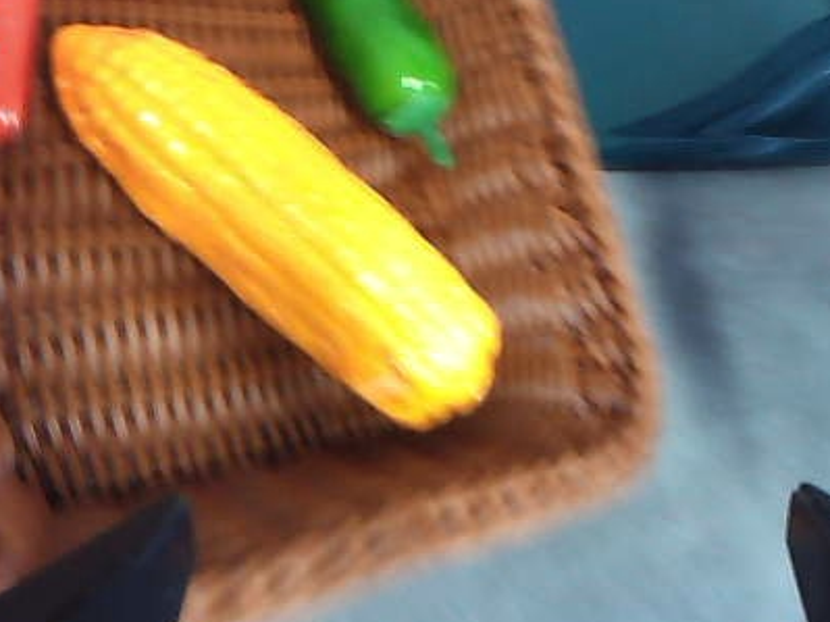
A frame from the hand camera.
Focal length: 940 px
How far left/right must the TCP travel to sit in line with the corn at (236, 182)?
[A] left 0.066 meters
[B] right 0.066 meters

A

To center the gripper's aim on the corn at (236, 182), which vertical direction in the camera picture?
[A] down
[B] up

B

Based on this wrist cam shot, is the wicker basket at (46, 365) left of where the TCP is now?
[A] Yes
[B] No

A

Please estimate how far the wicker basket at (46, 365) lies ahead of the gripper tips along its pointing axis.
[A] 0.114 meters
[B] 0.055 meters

A

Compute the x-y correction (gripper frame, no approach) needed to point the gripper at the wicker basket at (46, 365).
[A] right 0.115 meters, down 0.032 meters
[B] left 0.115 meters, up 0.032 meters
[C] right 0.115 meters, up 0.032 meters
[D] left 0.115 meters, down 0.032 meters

D

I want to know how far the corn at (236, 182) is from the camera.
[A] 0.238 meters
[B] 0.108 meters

A

